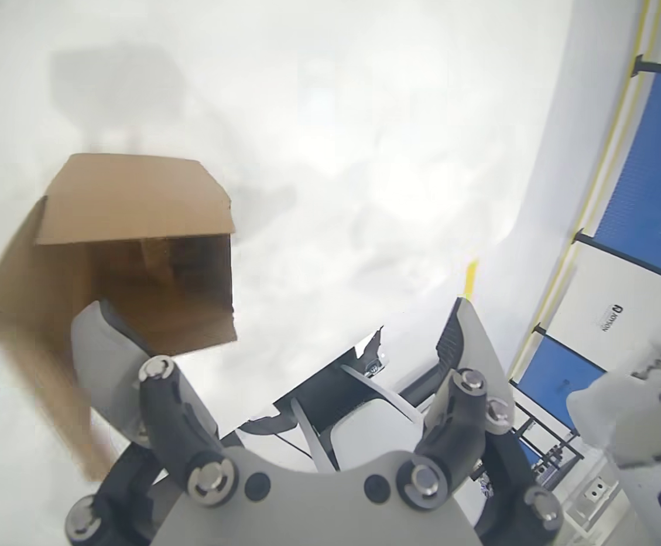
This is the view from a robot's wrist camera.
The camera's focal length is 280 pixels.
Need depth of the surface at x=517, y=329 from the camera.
3221 millimetres
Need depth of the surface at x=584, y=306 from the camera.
2983 millimetres
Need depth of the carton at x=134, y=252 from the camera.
183 millimetres
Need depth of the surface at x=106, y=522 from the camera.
57 millimetres
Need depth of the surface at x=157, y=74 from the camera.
167 millimetres
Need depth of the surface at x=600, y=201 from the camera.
2464 millimetres
